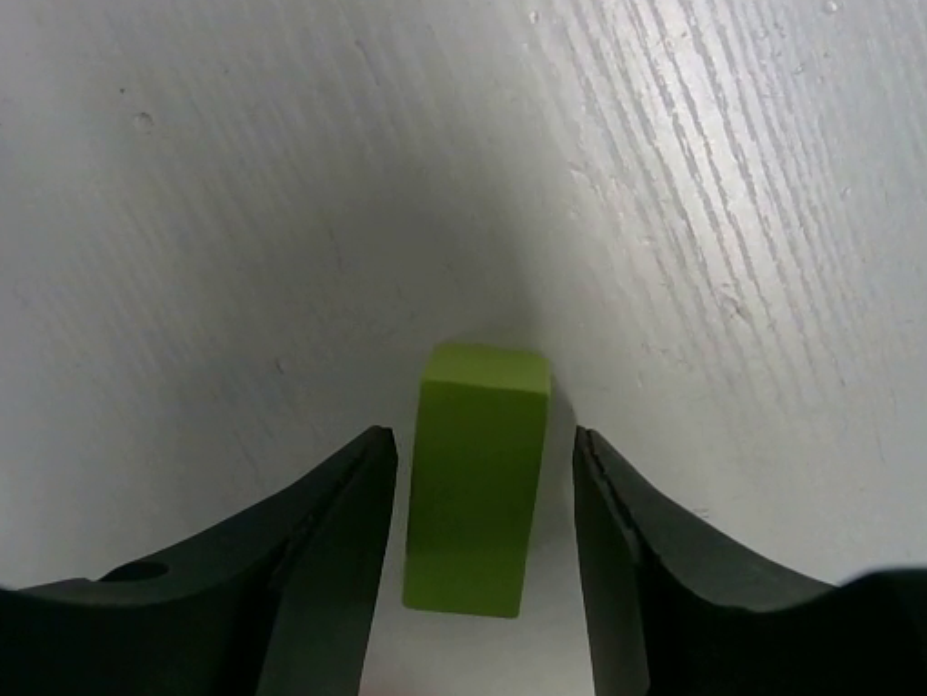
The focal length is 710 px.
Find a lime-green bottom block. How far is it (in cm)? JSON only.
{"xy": [482, 420], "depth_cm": 13.6}
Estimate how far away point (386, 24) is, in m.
0.133
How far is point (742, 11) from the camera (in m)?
0.133
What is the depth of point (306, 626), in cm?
8.8
